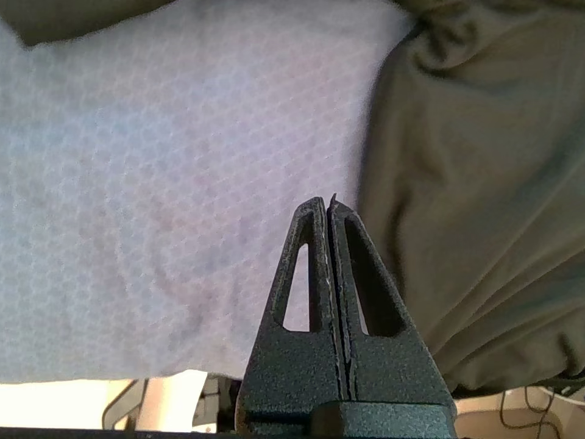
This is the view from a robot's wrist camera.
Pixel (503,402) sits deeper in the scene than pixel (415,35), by 1.115 meters.
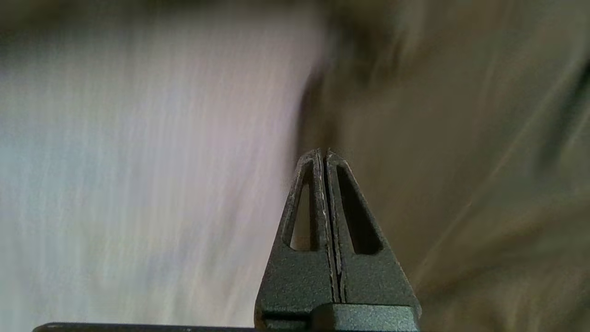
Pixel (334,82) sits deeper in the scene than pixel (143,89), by 0.031 meters.
